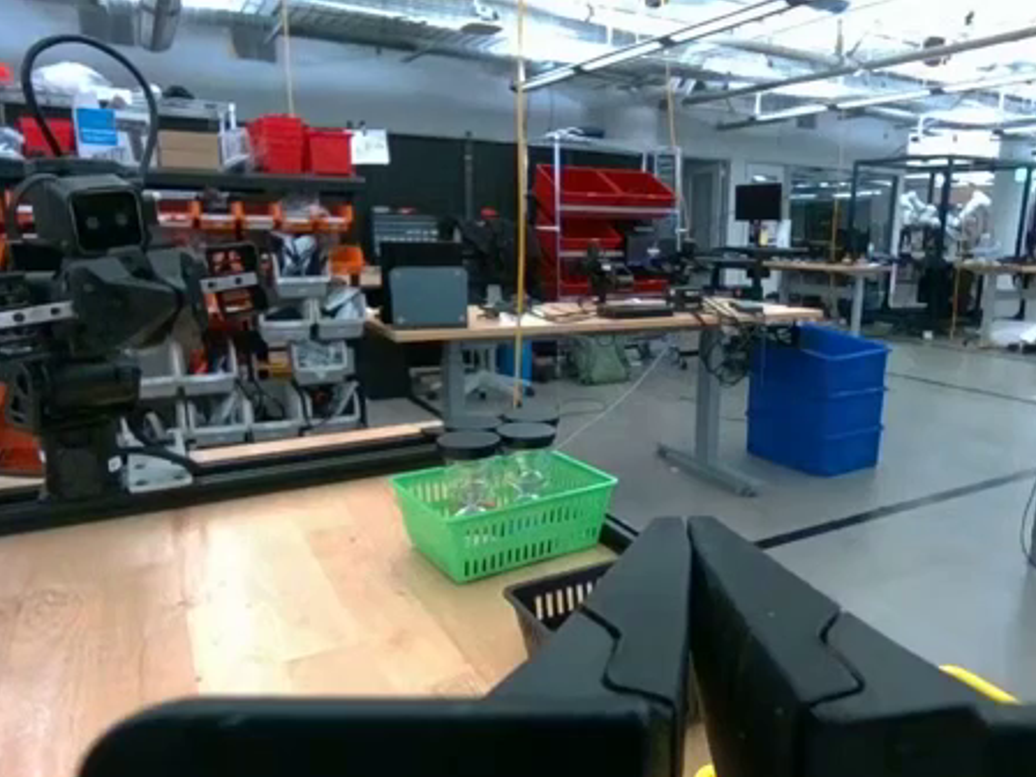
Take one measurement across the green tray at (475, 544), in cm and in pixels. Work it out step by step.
Physical size ≈ 16.5 cm
Edges: (407, 533), (611, 493)
Size in the image = sqrt((611 - 407)^2 + (533 - 493)^2) = 208 px
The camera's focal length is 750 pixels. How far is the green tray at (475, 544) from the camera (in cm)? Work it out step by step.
Distance from the camera = focal length * physical size / size in the image = 750 * 16.5 / 208 = 59.5 cm
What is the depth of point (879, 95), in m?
5.603
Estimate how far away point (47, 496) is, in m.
0.643
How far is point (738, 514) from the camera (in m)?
2.906
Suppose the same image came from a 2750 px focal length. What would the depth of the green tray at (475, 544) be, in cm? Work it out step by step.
Distance from the camera = focal length * physical size / size in the image = 2750 * 16.5 / 208 = 218.1 cm
